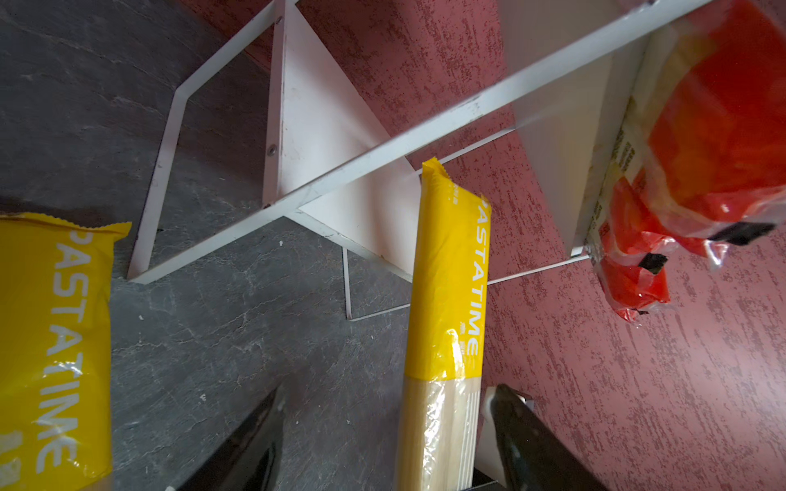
[request] Does the package at pixel 69,261 lie left or right of the jaws?
[A] left [B] right
[reply] A
[request] After going 0.051 m forward, am I still short of the package at pixel 69,261?
[A] Yes [B] No
[reply] A
